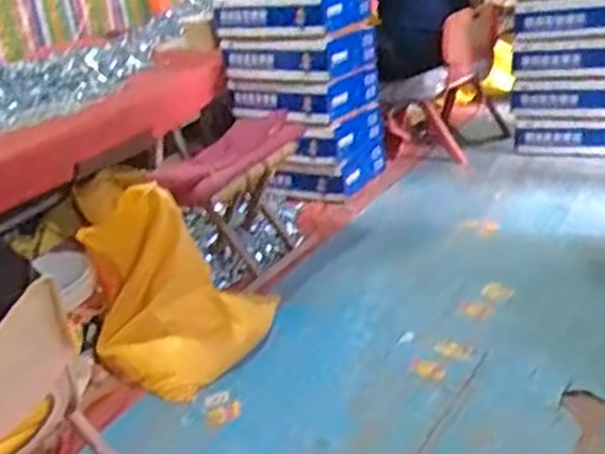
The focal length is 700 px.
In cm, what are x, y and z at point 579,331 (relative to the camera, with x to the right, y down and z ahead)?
(57.7, 21.8, 145.5)

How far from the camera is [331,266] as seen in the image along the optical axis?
1806 mm

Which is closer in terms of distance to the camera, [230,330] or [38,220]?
[230,330]

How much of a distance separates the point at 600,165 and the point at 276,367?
1.332 meters

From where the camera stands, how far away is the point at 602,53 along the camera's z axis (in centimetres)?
207.0

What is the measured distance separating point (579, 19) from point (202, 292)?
1.388 metres

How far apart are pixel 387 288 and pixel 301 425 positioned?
485 millimetres

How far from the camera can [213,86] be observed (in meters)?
2.022

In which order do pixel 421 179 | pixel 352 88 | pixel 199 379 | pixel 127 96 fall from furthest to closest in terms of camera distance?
pixel 421 179, pixel 352 88, pixel 127 96, pixel 199 379

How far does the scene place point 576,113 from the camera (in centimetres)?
216.3

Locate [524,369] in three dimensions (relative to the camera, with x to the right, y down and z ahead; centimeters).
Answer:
(44.6, 28.5, 140.6)

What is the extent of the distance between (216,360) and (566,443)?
69.9 cm

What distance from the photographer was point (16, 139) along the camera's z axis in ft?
5.455

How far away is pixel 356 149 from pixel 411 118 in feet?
1.582

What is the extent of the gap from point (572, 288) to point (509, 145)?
2.857 ft

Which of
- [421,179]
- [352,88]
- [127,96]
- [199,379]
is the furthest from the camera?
[421,179]

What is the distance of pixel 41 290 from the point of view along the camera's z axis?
971 mm

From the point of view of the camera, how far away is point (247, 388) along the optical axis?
1.436m

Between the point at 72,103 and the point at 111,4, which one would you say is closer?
the point at 72,103

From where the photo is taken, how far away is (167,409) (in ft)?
4.527

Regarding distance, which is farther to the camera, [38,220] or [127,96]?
[38,220]

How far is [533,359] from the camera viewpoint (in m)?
1.425

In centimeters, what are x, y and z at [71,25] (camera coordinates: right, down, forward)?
(-72.3, -63.3, 221.7)
